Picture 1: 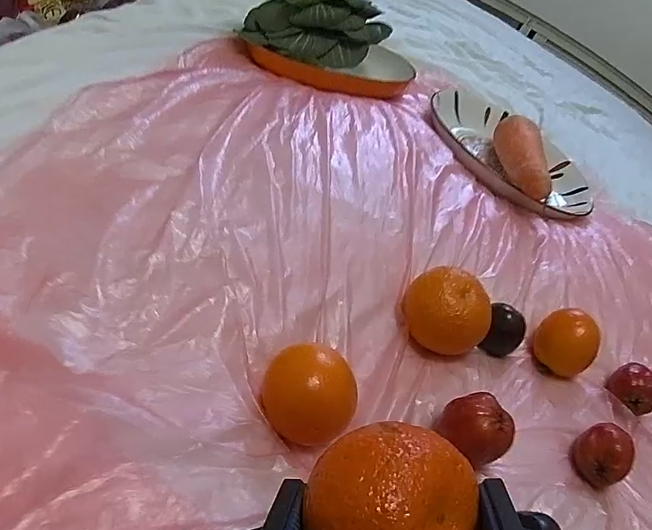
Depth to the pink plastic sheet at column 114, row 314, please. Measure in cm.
17.0 centimetres.
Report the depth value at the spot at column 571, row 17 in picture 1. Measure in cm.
I'd say 148.3 centimetres.
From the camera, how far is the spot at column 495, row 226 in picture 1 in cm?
It's about 32.1 centimetres away.
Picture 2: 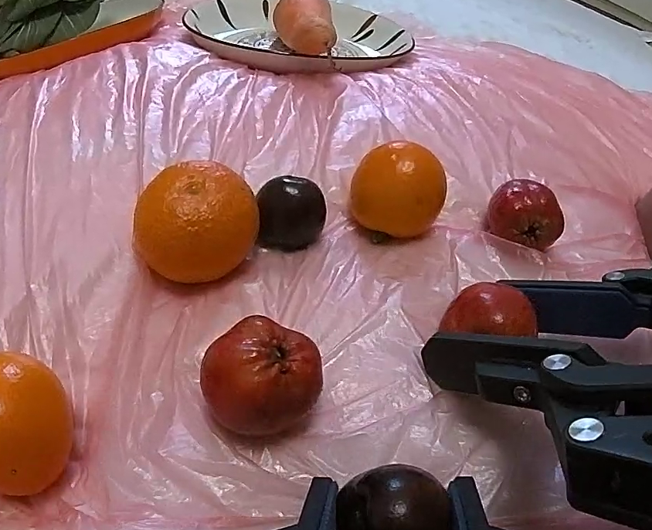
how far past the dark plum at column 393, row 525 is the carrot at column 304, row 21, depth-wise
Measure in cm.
It's 21.2 centimetres deeper.
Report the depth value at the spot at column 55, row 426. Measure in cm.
Its depth is about 10.4 centimetres.
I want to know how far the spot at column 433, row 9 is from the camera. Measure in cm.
It's about 52.5 centimetres away.
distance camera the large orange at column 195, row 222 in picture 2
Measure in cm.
Maybe 15.2 centimetres.
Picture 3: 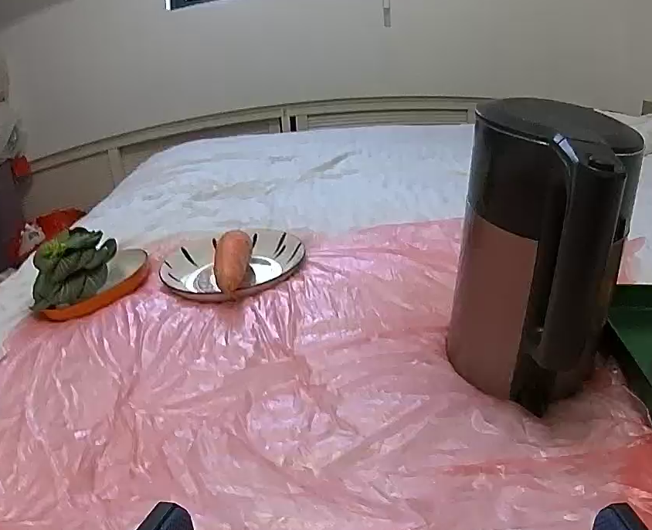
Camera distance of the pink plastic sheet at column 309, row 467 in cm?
It's 29.0 centimetres away.
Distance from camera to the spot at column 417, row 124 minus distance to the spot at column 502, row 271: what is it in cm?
170.3 centimetres.
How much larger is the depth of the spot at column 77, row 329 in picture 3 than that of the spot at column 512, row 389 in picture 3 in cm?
The gap is 12.3 centimetres.
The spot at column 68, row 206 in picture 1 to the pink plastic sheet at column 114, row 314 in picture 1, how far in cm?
They're about 6.7 centimetres apart.
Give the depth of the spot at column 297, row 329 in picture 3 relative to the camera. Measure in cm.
45.8 centimetres or so.
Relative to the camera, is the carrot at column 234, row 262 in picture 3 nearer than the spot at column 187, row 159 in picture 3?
Yes
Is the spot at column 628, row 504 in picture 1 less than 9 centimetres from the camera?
No
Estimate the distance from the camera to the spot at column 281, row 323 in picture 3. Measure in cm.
Looks like 47.2 centimetres.
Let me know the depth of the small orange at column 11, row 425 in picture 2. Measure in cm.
The small orange at column 11, row 425 in picture 2 sits about 9.4 centimetres away.
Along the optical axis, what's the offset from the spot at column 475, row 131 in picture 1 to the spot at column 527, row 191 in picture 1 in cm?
I'd say -13.0 centimetres.
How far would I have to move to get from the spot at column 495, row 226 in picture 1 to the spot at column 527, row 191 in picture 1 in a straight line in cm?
~6.5 centimetres
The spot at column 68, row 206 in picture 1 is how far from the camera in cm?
19.9 centimetres from the camera.
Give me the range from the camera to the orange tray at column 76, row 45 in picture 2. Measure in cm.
That's 29.4 centimetres.
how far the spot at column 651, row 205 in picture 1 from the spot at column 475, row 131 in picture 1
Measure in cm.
Straight line: 28.7 centimetres.
